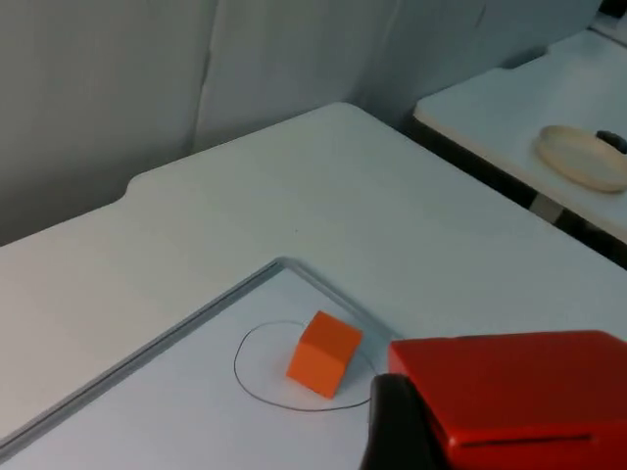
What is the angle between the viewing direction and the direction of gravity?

About 54 deg.

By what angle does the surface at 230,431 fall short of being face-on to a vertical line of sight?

About 1 deg.

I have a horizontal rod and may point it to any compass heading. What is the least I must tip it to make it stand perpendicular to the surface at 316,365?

About 1 deg.

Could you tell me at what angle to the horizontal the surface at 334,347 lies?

About 2 deg.

